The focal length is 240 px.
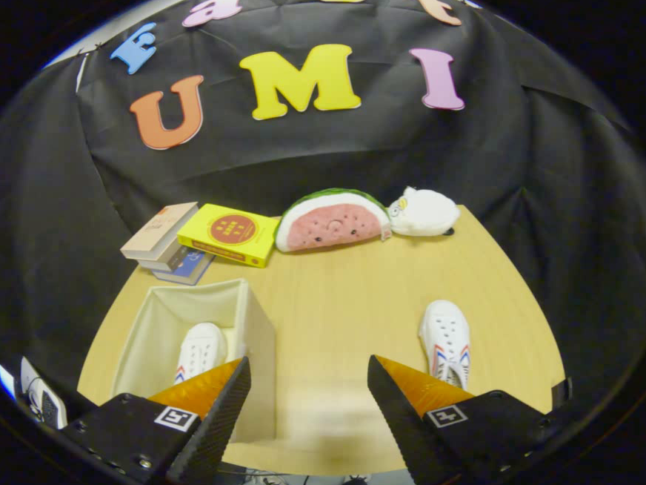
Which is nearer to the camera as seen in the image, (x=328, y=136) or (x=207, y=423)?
(x=207, y=423)

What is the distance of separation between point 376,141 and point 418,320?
0.633 metres

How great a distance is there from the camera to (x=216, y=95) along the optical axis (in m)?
0.601

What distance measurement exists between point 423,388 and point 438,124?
0.858m

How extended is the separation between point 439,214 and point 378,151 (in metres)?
0.341

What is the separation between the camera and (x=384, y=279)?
51.0cm

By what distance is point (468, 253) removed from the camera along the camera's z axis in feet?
1.752

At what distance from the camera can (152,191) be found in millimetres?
787

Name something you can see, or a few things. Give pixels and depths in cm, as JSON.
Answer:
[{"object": "yellow box", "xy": [230, 234], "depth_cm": 60.3}, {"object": "watermelon plush", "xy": [331, 220], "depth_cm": 57.0}, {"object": "white plush", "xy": [424, 211], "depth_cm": 56.1}]

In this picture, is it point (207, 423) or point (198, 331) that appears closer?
point (207, 423)

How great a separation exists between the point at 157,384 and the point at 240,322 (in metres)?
0.226

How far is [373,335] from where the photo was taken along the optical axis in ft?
1.281

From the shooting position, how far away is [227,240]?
0.585m

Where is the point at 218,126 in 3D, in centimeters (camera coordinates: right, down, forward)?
(-35.3, -46.7, 67.3)

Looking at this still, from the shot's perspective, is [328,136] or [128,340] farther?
[328,136]

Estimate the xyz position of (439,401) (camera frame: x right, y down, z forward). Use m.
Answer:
(0.054, 0.081, 0.074)

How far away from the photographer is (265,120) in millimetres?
673

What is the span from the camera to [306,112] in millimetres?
659
